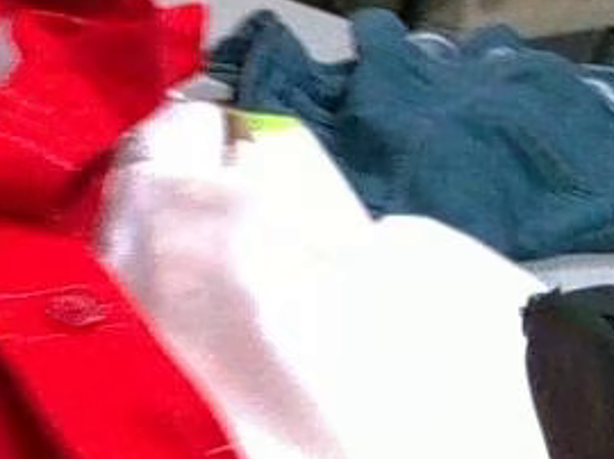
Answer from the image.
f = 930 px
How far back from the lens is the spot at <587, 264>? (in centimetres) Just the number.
46.2
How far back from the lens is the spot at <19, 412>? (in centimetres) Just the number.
15.9
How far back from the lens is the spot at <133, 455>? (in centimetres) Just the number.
15.6
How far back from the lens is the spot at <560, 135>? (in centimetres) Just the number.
54.6
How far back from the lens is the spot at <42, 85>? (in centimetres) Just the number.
24.0
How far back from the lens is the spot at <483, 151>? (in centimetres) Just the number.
47.0
